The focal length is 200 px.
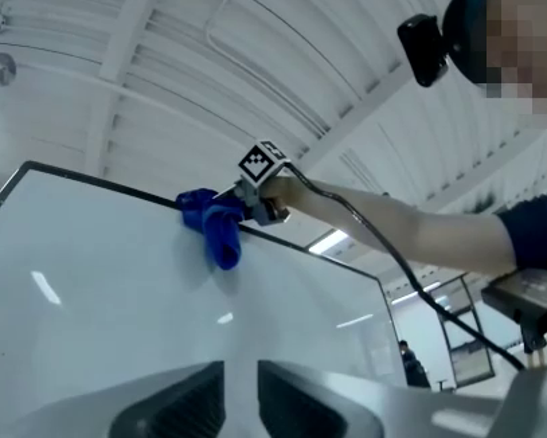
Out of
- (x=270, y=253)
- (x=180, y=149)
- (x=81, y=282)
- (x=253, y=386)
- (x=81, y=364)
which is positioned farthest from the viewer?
(x=180, y=149)

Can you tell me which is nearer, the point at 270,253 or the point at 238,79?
the point at 270,253

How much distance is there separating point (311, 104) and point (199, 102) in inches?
30.75

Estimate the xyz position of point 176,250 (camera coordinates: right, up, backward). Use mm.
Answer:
(-165, -50, -325)

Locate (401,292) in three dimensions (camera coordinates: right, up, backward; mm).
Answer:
(2989, -1521, -4305)

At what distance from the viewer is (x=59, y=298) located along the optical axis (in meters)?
0.159

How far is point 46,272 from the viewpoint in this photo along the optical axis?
16.4cm

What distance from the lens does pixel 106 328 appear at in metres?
0.179

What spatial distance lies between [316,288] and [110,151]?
1794mm

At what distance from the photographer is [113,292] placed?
0.701ft

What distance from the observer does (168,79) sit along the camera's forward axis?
1171 mm

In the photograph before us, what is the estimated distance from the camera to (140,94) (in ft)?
3.636

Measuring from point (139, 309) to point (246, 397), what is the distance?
0.699 feet

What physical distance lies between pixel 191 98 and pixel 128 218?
133.8cm

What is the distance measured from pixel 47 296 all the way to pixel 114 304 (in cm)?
9.2

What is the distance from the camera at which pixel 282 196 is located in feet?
1.405

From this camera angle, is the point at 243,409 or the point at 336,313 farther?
the point at 336,313

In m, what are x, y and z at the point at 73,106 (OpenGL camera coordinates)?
(-1.289, 0.876, -0.982)

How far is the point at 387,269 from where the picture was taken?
3.695m

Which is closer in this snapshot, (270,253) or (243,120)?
(270,253)

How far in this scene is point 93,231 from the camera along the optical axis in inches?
9.62

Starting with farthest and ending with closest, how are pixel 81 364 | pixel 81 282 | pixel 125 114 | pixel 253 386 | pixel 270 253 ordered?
pixel 125 114 → pixel 270 253 → pixel 253 386 → pixel 81 282 → pixel 81 364

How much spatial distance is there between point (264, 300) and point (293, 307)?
8.4cm
